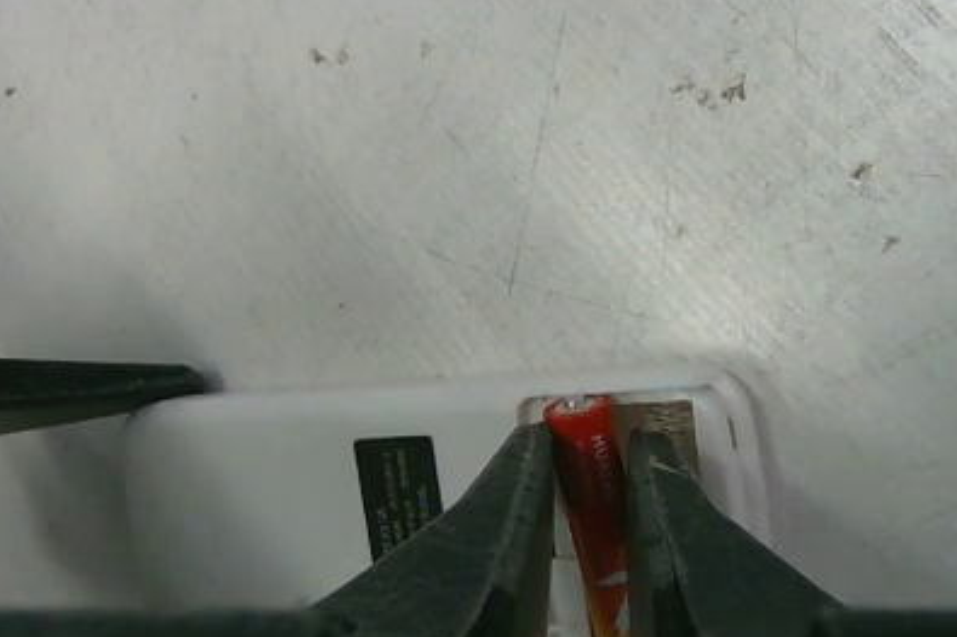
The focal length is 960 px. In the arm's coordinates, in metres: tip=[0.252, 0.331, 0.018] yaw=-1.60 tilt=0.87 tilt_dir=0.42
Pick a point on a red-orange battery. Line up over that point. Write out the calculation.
Red-orange battery: pixel (592, 478)
Spot straight below the gripper: (586, 455)
Gap right in the image ≈ 0.003 m
Gap up in the image ≈ -0.002 m
Image right, in the arm's axes = (cos(yaw), sin(yaw)) = (cos(-1.60), sin(-1.60)) = (-0.029, -1.000)
Image up, in the arm's axes = (-sin(yaw), cos(yaw)) = (1.000, -0.029)
Move = gap right · image right + gap up · image up = 0.003 · (-0.029, -1.000) + (-0.002) · (1.000, -0.029) = (-0.002, -0.003) m
Goal = tip + move = (0.252, 0.331) + (-0.002, -0.003) = (0.250, 0.328) m
Length of the move = √((-0.002)² + (-0.003)²) = 0.004 m
Lined up before the move (within 0.02 m)? 0.004 < 0.02, so yes
